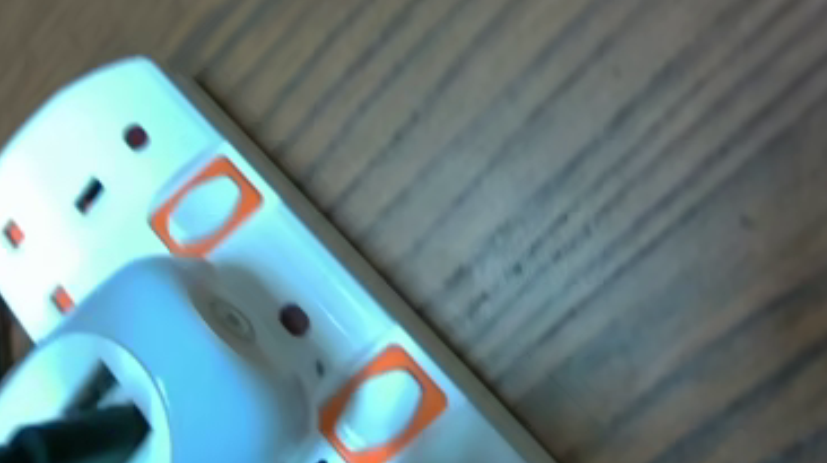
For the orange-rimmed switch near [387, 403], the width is 22 millimetres.
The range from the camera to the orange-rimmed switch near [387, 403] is 135 millimetres.
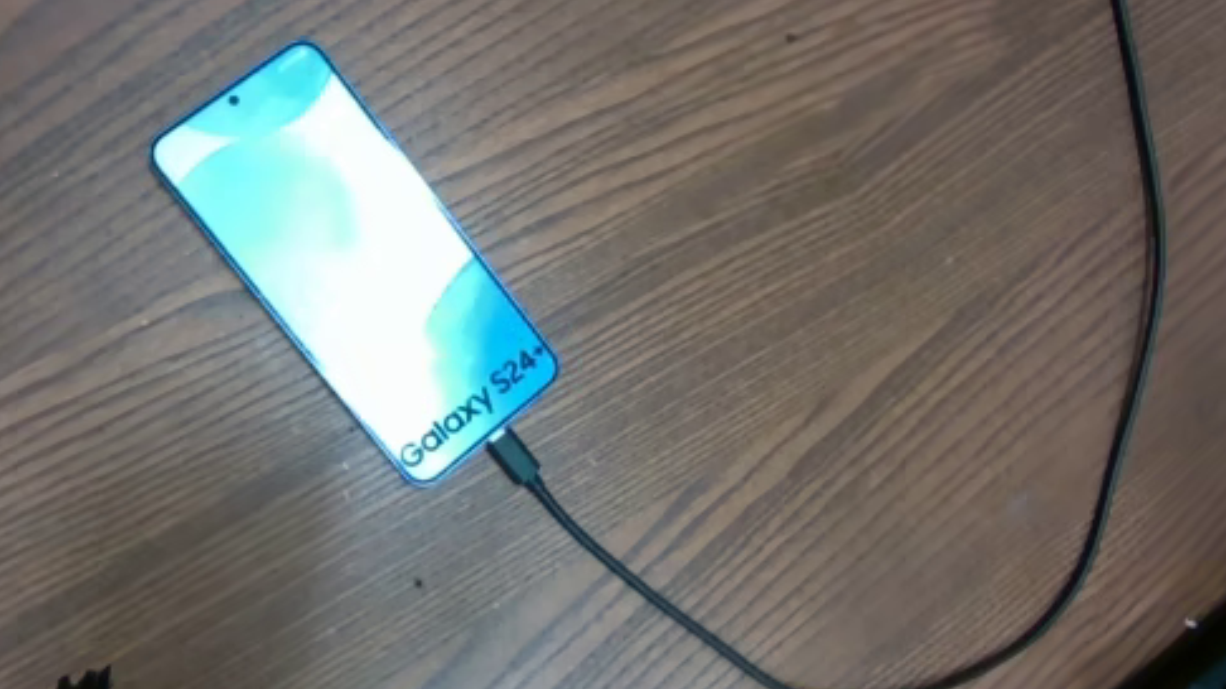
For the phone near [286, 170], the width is 75 millimetres.
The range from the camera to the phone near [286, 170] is 298 millimetres.
